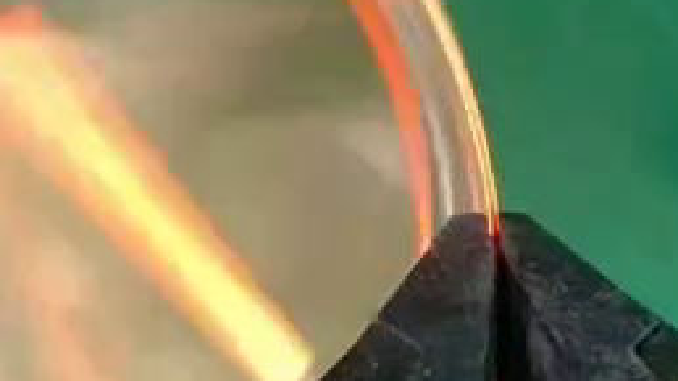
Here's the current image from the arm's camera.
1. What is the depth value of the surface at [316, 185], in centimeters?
Approximately 15.8 cm.
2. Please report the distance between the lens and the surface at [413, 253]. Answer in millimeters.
I'd estimate 146 mm.
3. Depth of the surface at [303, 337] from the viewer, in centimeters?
The camera is 16.5 cm from the surface at [303, 337].
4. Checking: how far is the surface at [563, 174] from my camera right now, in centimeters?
13.0 cm.
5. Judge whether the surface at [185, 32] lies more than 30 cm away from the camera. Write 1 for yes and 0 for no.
0
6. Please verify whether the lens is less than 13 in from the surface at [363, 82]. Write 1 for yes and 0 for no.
1
